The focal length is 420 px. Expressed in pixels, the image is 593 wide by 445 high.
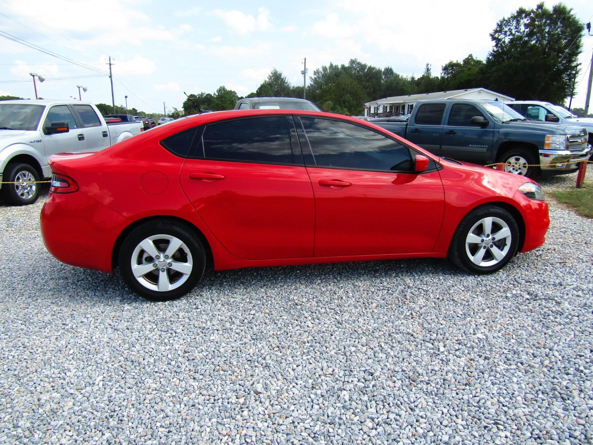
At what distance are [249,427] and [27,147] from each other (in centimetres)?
747

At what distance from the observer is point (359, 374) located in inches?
104

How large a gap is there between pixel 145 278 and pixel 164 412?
1.45m

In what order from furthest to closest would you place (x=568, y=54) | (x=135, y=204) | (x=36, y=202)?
(x=568, y=54) > (x=36, y=202) > (x=135, y=204)

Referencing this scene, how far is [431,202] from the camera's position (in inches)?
152

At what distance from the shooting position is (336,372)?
266 cm

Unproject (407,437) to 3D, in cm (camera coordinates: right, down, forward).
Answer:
(57, 111, 216)

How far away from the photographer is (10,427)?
221cm

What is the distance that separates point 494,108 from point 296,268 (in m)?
7.35

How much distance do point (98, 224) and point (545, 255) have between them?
4604 mm

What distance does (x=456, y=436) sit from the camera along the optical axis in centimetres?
216

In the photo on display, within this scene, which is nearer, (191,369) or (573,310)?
(191,369)

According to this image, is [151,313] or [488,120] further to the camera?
[488,120]

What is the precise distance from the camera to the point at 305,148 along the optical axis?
3711 mm

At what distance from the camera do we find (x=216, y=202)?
3.48 meters

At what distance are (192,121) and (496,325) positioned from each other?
9.71 ft

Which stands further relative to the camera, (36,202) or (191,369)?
(36,202)

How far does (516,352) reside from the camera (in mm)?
2873

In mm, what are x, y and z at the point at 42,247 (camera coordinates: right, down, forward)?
(-3075, 301, 5047)

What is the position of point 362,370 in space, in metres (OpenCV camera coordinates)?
(0.42, 0.95, 2.68)

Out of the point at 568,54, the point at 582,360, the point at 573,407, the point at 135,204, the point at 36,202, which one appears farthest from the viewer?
the point at 568,54

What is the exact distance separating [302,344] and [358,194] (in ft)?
4.65

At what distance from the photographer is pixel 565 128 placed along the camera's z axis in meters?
8.73
